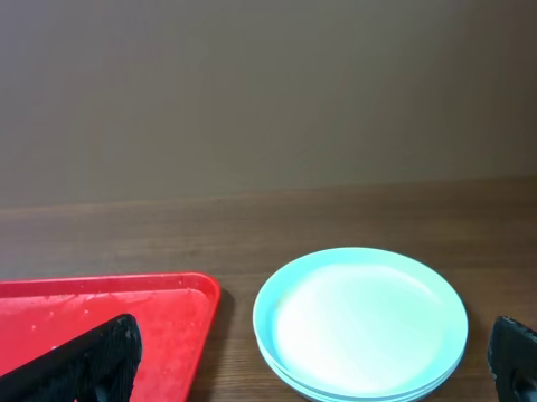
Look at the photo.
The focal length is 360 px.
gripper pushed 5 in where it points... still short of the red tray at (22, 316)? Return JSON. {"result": true}
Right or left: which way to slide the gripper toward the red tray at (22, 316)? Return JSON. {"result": "left"}
